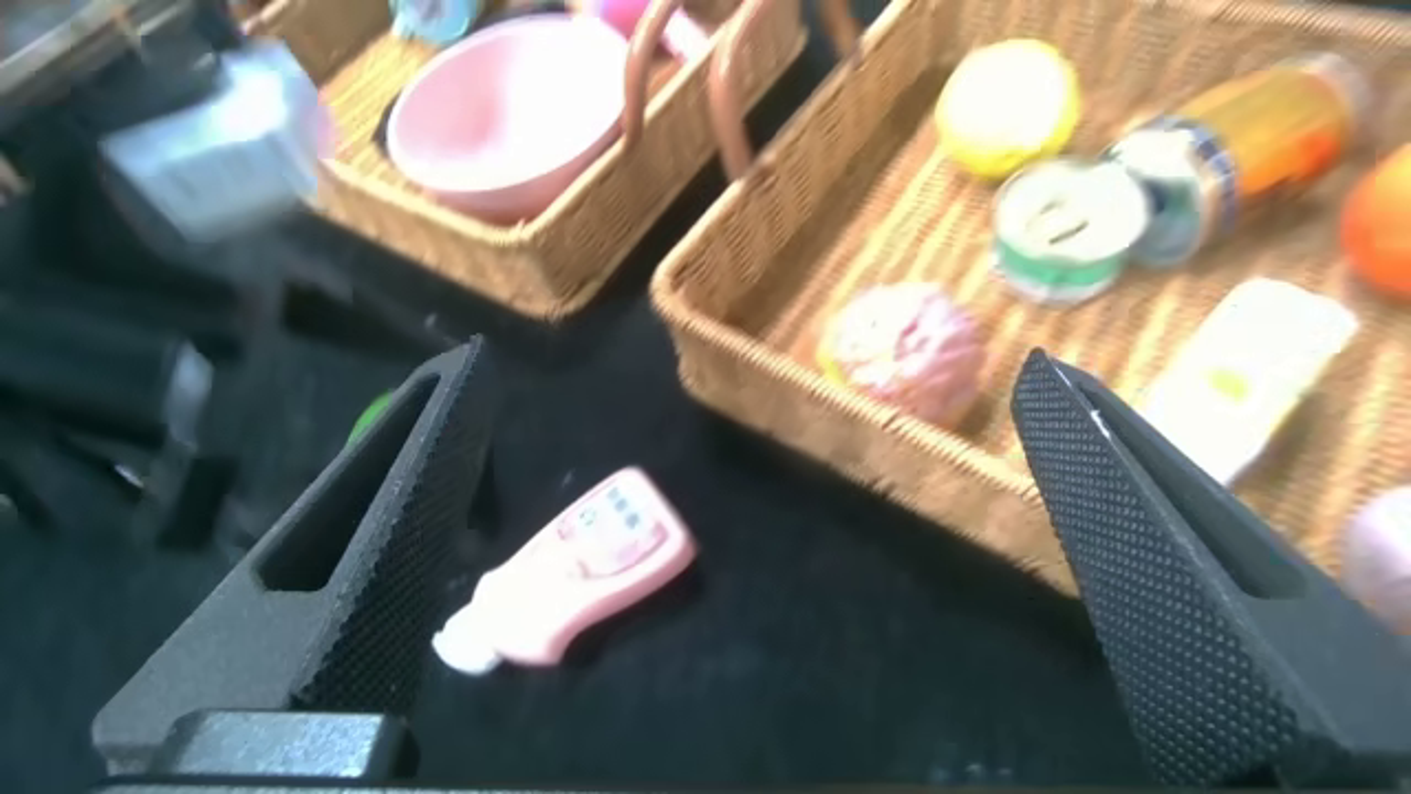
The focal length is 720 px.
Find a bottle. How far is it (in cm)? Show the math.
Position in the image: (569, 567)
Edges: (455, 667), (672, 504)
Span in the image = √((672 − 455)² + (667 − 504)²) = 271 px
Real span ≈ 11.6 cm
Depth = focal length × real span / span in the image = 720 × 11.6 / 271 = 30.8 cm
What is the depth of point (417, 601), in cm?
9.2
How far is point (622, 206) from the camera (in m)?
0.420
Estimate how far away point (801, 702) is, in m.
0.285
